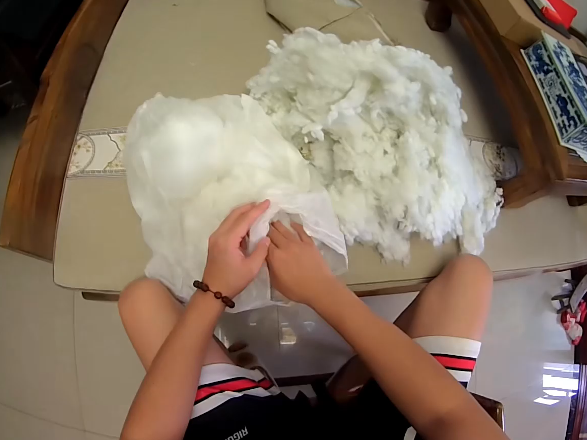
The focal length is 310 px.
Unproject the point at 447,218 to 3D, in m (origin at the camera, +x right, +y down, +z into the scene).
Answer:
(0.262, -0.005, 0.487)

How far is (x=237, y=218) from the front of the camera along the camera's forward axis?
0.44 m

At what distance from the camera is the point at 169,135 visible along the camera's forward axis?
45.8cm

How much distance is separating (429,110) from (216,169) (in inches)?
15.27

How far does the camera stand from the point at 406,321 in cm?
56.1

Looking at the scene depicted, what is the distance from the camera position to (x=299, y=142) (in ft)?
2.01

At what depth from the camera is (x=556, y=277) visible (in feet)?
3.73

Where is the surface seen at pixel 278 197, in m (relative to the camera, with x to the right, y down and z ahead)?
(-0.022, -0.034, 0.467)

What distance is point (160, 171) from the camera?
0.47 m

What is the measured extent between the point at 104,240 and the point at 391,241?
558 mm

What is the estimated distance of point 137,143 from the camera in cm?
47.6

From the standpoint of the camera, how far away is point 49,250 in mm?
469

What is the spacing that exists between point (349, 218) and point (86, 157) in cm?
55.7

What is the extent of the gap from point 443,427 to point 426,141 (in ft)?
1.41

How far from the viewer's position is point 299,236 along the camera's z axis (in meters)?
0.53

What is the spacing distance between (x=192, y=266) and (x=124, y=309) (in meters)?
0.14

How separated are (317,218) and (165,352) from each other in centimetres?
29.0

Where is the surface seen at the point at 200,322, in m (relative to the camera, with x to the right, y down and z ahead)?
(-0.123, 0.136, 0.387)
